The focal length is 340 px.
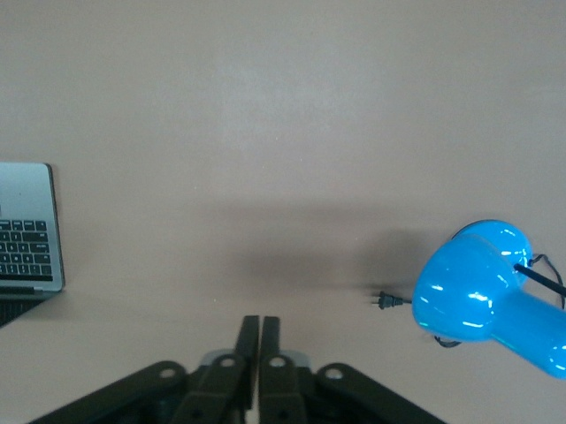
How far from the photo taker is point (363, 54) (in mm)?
497

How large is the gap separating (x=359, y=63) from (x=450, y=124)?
0.547 feet

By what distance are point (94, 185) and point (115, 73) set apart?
176 mm

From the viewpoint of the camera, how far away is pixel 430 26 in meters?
0.488

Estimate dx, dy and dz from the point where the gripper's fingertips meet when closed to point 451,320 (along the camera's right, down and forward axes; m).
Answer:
(0.171, 0.043, 0.163)

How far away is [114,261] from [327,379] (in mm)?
547

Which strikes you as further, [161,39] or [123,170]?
[123,170]

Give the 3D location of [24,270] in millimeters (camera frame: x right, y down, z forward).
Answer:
(-431, 95, 560)

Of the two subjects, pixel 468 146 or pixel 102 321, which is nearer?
pixel 468 146

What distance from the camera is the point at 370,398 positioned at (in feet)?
0.318

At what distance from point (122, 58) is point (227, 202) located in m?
0.263

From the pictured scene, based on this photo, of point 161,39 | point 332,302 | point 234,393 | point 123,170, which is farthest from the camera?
point 332,302

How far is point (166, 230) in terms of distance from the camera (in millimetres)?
553

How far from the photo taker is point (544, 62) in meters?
0.496

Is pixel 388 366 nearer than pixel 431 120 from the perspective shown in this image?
No

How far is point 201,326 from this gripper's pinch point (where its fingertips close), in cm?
46.4

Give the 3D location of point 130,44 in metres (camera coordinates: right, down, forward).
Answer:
(-0.227, -0.248, 0.498)

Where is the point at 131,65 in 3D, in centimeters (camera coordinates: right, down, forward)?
(-22.8, -21.9, 50.4)

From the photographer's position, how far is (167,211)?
547 millimetres

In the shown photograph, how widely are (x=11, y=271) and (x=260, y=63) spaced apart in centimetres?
52.7

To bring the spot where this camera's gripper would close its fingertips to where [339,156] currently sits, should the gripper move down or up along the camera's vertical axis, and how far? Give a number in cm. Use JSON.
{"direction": "up", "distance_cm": 14.7}

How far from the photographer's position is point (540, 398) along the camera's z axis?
1.988ft

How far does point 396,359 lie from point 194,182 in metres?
0.459

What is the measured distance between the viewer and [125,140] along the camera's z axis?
526mm

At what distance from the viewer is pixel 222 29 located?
492 millimetres

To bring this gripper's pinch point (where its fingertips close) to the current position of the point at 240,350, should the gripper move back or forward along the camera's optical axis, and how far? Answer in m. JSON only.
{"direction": "back", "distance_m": 0.037}

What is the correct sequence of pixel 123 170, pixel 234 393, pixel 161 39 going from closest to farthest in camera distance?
pixel 234 393 < pixel 161 39 < pixel 123 170
